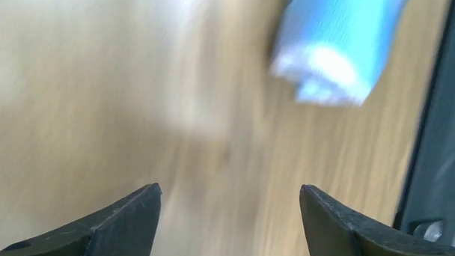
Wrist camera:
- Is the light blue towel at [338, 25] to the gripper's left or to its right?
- Right.
